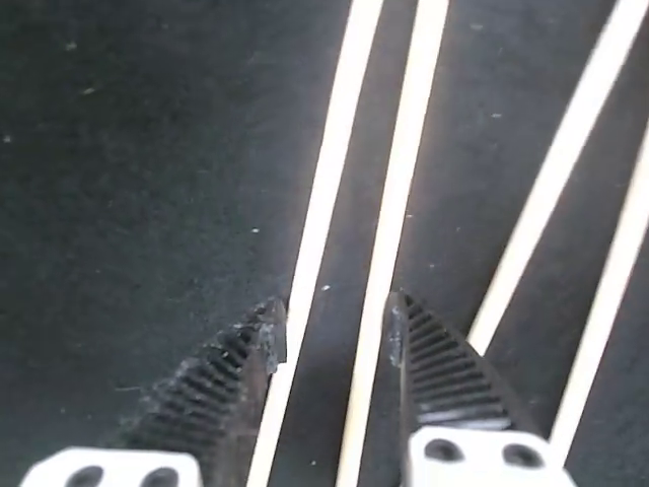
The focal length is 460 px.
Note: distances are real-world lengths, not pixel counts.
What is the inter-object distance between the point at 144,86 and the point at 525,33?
0.090 m

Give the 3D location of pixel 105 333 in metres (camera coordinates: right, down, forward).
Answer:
(-0.058, 0.027, 0.127)

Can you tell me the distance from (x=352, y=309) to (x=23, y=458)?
0.107 m

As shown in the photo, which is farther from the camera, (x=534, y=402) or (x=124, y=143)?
(x=534, y=402)

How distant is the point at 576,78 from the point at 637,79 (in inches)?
0.62

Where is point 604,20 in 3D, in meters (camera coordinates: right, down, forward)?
(0.068, -0.051, 0.110)

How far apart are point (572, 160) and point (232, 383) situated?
10.1cm

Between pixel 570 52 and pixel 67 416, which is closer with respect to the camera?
pixel 570 52

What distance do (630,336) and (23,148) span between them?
6.81 inches

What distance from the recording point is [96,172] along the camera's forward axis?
112 mm

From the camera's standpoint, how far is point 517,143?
0.118 meters

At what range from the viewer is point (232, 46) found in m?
0.106

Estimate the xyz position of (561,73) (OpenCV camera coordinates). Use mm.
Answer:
(59, -40, 113)

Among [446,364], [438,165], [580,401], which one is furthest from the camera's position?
[580,401]

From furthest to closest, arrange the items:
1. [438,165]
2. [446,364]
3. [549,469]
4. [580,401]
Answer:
[580,401] > [438,165] > [446,364] > [549,469]

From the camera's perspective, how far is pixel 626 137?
120mm

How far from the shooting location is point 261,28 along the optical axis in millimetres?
105

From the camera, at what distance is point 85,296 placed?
123 millimetres

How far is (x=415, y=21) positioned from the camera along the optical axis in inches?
4.19

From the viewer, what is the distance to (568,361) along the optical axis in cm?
14.1

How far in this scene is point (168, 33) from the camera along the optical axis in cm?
10.4

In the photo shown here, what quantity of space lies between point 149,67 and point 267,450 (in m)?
0.115
